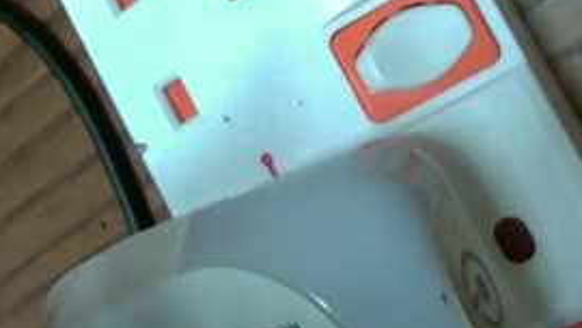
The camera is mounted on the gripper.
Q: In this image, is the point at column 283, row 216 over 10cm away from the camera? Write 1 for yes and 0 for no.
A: 0
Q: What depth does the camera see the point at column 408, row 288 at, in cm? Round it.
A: Its depth is about 8cm.
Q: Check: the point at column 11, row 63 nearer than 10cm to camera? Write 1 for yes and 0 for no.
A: 0
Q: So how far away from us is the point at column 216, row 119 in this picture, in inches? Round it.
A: The depth is 5in.
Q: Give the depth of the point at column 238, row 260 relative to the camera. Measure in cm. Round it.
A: 8cm, roughly.
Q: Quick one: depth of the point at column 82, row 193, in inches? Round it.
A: The point at column 82, row 193 sits about 7in away.
